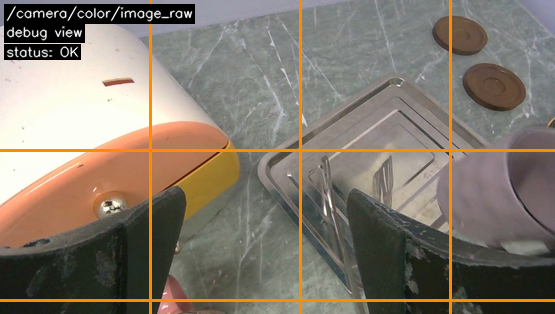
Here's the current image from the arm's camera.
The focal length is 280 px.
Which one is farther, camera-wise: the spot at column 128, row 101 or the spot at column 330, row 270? The spot at column 330, row 270.
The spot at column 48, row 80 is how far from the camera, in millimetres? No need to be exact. Roughly 210 mm.
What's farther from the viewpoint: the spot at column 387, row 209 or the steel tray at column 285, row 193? The steel tray at column 285, row 193.
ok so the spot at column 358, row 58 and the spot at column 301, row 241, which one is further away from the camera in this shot The spot at column 358, row 58.
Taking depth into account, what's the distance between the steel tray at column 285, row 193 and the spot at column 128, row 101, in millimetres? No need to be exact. Roughly 274 mm.
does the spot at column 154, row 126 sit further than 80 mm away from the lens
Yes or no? Yes.
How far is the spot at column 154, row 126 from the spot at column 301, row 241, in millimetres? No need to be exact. Roughly 276 mm.
